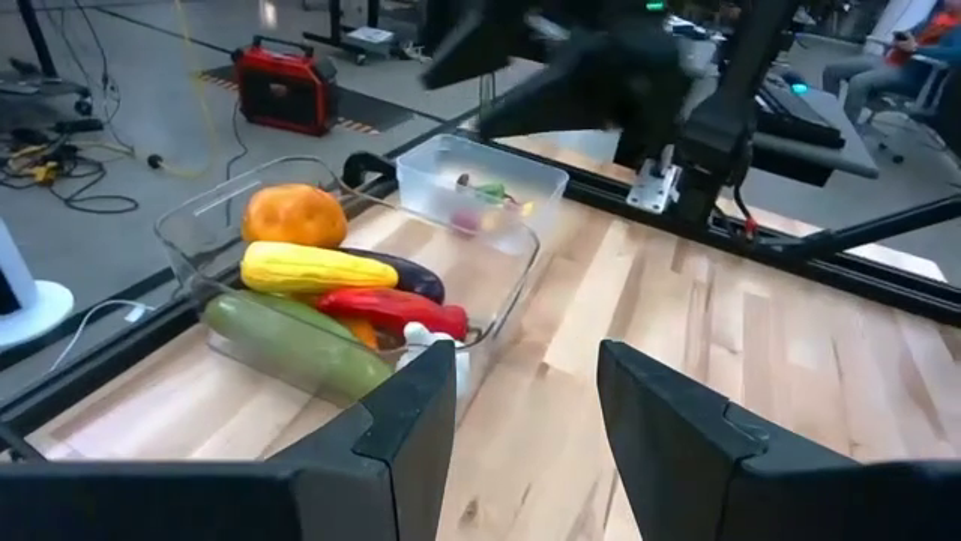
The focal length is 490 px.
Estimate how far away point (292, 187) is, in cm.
42.1
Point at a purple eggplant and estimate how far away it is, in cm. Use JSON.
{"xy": [409, 278], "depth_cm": 43.5}
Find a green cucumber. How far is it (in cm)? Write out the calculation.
Position in the image: (293, 349)
Endpoints: (281, 378), (312, 308)
Span in the image = √((312 − 281)² + (378 − 308)²) = 77 px
True span ≈ 6.0 cm
Depth = focal length × true span / span in the image = 490 × 6.0 / 77 = 38.2 cm
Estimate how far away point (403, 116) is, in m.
3.299
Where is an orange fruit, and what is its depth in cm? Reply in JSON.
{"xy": [295, 215], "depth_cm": 40.7}
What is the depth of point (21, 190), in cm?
206.0
